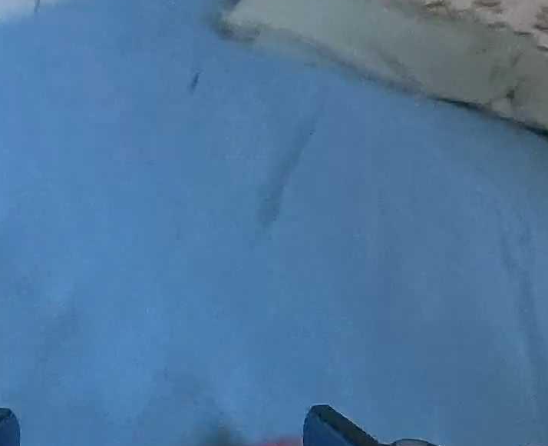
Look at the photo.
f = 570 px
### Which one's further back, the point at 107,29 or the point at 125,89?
point at 107,29

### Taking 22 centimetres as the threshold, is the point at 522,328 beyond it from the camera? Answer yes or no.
yes

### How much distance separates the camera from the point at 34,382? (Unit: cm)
24.3

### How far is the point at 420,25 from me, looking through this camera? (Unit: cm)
106.1

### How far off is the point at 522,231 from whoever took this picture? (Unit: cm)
56.6

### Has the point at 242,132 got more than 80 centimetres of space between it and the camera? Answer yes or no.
no

